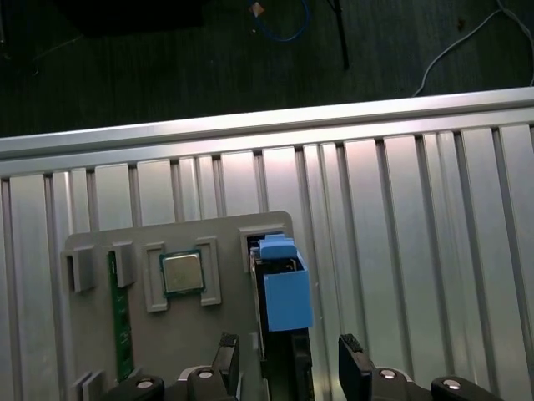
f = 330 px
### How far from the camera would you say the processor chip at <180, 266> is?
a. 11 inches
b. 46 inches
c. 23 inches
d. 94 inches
a

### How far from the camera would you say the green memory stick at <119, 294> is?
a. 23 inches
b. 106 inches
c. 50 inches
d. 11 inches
d

